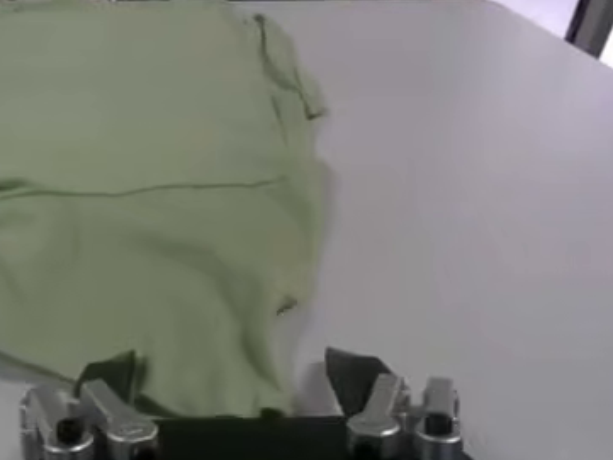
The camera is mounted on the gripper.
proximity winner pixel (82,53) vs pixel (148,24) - Pixel (82,53)
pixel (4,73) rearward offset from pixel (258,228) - 5.2 inches
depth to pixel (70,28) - 20.4 inches
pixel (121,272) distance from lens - 9.8 inches
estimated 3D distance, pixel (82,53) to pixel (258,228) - 11.5 inches
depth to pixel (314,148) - 14.9 inches
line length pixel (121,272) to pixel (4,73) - 11.0 inches
